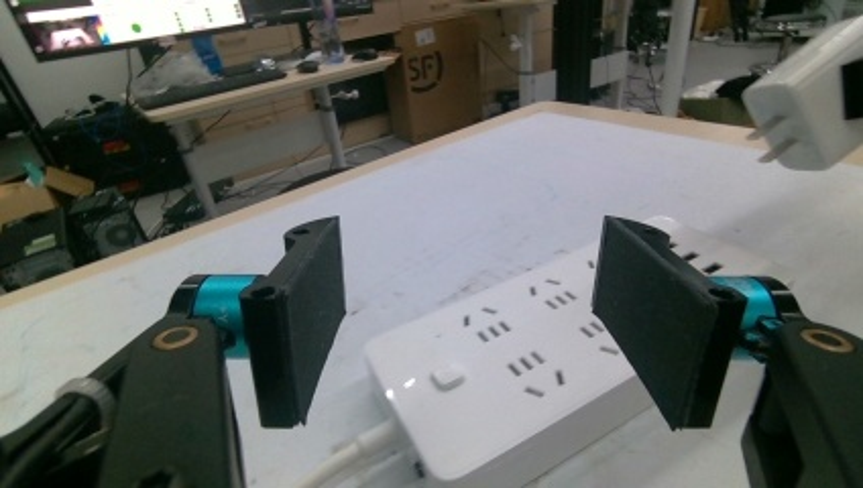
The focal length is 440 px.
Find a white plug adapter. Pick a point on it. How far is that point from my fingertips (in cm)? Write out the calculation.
Where the fingertips would meet: pixel (471, 251), depth ≈ 11.2 cm
White plug adapter: pixel (794, 100), depth ≈ 18.4 cm
Ahead = object depth - fingertip depth = 18.4 - 11.2 = 7.2 cm
Right of the fingertips ≈ 14.3 cm
Down from the fingertips ≈ -6.2 cm
Total distance = √(ahead² + right² + down²) = √(7.2² + 14.3² + (-6.2)²) = 17.2 cm
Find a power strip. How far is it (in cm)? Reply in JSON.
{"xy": [505, 375], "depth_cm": 19.3}
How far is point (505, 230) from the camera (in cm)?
35.7
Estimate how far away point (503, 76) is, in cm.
289.9
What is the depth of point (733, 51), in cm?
333.3
